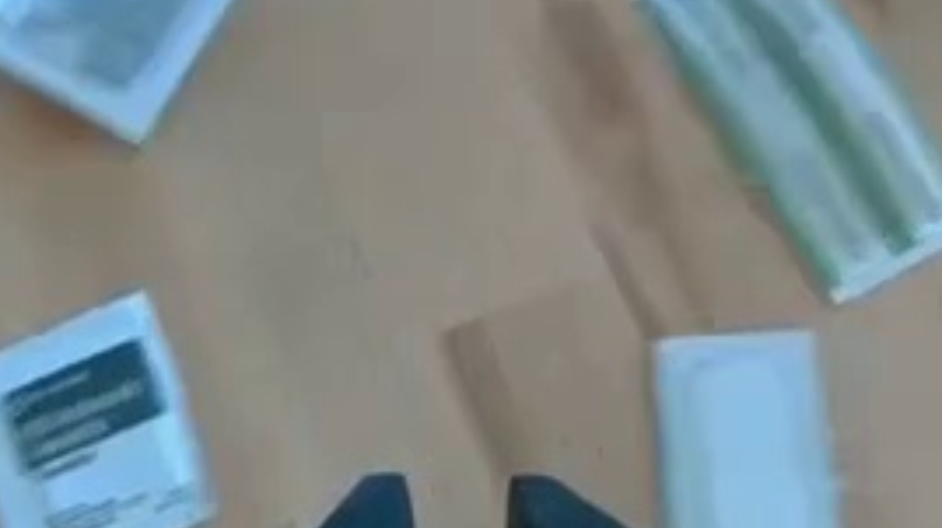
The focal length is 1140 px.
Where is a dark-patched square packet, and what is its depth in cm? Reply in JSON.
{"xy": [82, 435], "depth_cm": 26.3}
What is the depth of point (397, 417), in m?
0.258
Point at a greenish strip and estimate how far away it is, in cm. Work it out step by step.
Location: (814, 99)
Opposite edges: (730, 160), (880, 62)
Span in pixels = √((880 - 730)² + (160 - 62)²) = 179 px
True span ≈ 4.2 cm
Distance = focal length · true span / span in pixels = 1140 · 4.2 / 179 = 26.7 cm
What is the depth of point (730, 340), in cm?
25.4
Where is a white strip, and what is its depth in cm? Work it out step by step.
Location: (747, 470)
Opposite edges: (664, 508), (838, 489)
Span in pixels = √((838 - 664)² + (508 - 489)²) = 175 px
True span ≈ 3.7 cm
Distance = focal length · true span / span in pixels = 1140 · 3.7 / 175 = 24.1 cm
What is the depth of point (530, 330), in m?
0.259
